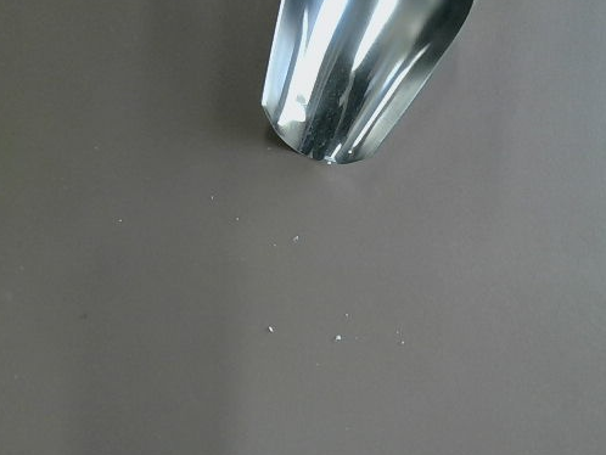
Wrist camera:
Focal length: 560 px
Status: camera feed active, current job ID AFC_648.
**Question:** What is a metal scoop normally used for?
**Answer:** It is normally used to pick up and move loose material such as grains, powder or ice.

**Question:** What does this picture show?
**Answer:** The picture shows the end of a shiny metal scoop above a plain grey-brown surface dotted with tiny pale crumbs.

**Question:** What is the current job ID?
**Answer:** The current job ID is AFC_648.

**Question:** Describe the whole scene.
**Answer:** A shiny, curved metal scoop reaches in from the top of the view over a plain grey-brown surface. A few tiny pale specks are scattered on the surface, and the rest of it is bare.

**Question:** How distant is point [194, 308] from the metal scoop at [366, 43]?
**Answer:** approx. 17.8 centimeters

